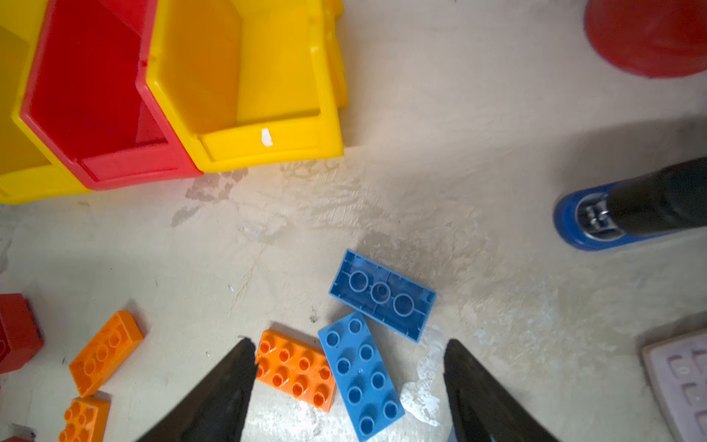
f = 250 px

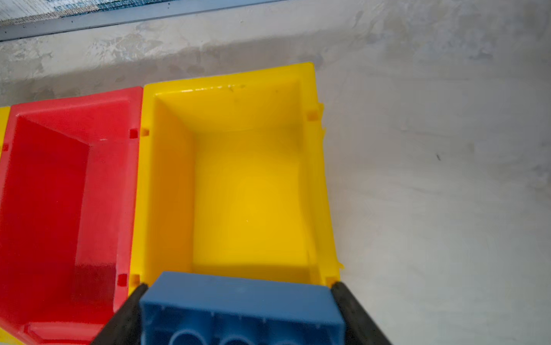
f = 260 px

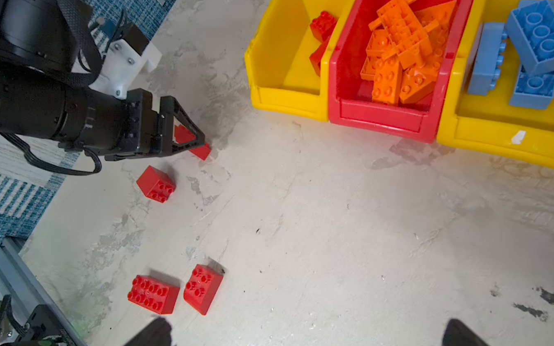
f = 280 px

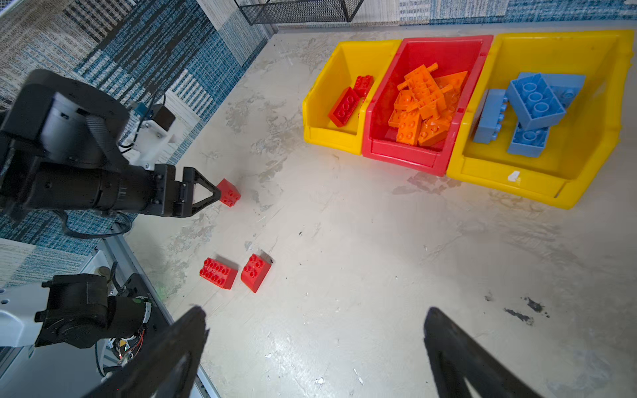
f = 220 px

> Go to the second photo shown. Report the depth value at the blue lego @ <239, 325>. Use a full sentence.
The distance between the camera and the blue lego @ <239, 325> comes out to 7.8 centimeters.
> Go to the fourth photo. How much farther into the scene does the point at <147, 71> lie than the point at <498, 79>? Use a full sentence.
The extra depth of the point at <147, 71> over the point at <498, 79> is 24.0 centimeters.
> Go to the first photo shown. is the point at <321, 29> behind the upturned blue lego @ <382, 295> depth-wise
No.
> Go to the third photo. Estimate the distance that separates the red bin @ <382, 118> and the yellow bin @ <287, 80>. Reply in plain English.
Straight-line distance, the red bin @ <382, 118> to the yellow bin @ <287, 80>: 17.9 centimeters.
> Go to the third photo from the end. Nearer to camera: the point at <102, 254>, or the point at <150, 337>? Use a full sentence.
Looking at the point at <102, 254> and the point at <150, 337>, the camera sits closer to the point at <150, 337>.
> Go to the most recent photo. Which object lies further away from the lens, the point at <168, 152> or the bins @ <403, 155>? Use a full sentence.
Comparing the bins @ <403, 155> and the point at <168, 152>, the more distant object is the point at <168, 152>.
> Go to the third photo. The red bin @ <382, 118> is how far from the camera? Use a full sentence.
The photo places the red bin @ <382, 118> at a depth of 29.3 centimeters.
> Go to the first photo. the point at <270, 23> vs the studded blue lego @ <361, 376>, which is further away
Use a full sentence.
Between the point at <270, 23> and the studded blue lego @ <361, 376>, the object deeper in the scene is the point at <270, 23>.
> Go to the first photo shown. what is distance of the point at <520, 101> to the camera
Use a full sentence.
Looking through the camera, the point at <520, 101> is about 18.7 centimeters away.
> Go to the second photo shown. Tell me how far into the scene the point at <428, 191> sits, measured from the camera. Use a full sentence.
From the lens, the point at <428, 191> is about 22.6 centimeters away.
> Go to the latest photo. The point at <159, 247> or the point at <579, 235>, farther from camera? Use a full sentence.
Depth comparison of the point at <159, 247> and the point at <579, 235>: the farther is the point at <159, 247>.
